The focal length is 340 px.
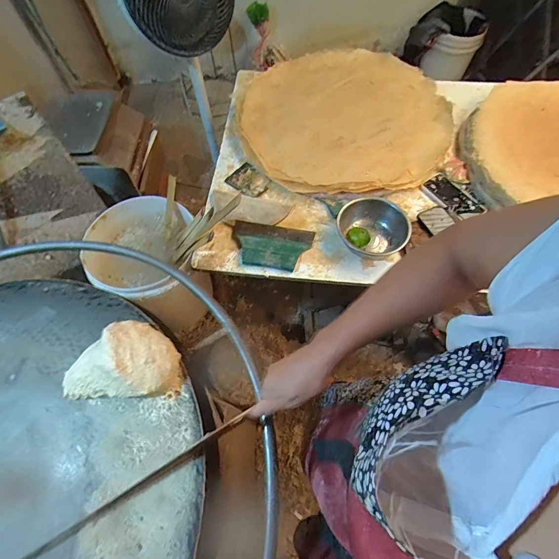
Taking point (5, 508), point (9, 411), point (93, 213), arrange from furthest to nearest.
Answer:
point (93, 213)
point (9, 411)
point (5, 508)

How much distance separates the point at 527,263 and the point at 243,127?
0.901 m

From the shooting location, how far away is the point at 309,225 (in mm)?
867

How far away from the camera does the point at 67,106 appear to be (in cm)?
125.9

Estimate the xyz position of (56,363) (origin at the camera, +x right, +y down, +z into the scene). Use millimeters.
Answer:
(-342, 129, 524)

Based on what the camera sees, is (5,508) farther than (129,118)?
No

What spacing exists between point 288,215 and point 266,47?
5.379 feet

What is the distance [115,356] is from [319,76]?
1066 millimetres

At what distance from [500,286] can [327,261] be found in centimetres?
54.3

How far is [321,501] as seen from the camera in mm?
445

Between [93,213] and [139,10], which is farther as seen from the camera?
[93,213]

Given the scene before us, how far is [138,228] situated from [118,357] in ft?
1.889

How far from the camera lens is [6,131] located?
715mm

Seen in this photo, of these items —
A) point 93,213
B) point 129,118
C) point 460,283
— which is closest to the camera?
point 460,283

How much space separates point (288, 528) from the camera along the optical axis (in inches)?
44.24

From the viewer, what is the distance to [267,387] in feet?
1.473

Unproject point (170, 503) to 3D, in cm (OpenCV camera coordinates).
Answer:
(-13.9, 28.5, 43.4)

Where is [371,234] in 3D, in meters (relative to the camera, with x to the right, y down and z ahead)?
(0.232, -0.114, 0.859)

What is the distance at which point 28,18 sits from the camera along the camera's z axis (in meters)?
1.331

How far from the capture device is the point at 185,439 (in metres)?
0.469

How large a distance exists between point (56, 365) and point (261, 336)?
72.7 centimetres

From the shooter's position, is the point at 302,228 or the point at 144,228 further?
the point at 144,228

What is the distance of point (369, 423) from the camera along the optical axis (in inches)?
11.03
